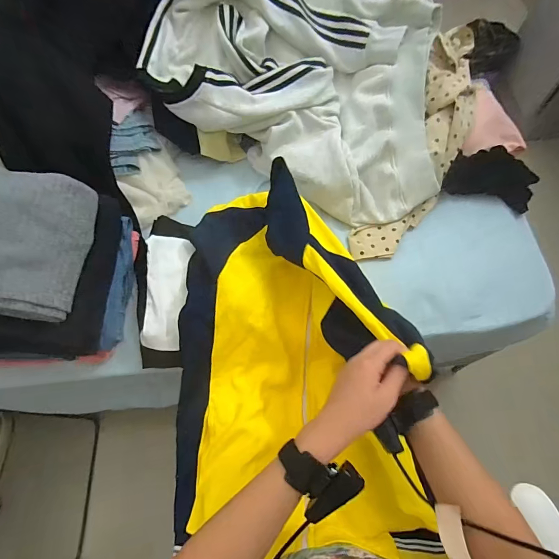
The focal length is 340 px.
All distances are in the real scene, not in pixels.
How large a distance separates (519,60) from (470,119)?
44.52 inches

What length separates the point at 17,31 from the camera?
1.984 feet

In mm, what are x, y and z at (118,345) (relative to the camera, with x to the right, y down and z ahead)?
(-289, 122, 618)

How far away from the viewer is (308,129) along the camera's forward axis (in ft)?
2.323

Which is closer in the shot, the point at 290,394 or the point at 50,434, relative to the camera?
the point at 290,394

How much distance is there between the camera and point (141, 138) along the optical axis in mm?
704

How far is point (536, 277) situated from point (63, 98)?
90.4cm

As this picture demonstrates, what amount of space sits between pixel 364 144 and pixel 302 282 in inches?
12.08

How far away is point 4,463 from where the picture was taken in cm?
127.7

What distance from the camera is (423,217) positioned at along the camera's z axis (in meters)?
0.705

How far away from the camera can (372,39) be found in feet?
2.290

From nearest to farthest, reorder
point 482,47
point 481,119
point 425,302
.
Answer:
point 425,302
point 481,119
point 482,47

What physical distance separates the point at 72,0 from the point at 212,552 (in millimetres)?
864

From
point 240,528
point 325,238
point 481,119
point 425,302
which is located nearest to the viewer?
point 240,528

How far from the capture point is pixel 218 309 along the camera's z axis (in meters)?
0.564

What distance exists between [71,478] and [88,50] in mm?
1611

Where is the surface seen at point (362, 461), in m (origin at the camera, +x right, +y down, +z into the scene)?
(0.122, 0.269, 0.486)

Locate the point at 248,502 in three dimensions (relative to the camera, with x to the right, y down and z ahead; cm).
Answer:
(-3.2, 23.0, 33.9)

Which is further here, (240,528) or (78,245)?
(78,245)

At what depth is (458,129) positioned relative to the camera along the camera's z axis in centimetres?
69.4

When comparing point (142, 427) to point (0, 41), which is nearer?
point (0, 41)

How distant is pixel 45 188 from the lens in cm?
46.2

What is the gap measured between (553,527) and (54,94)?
95.1 centimetres
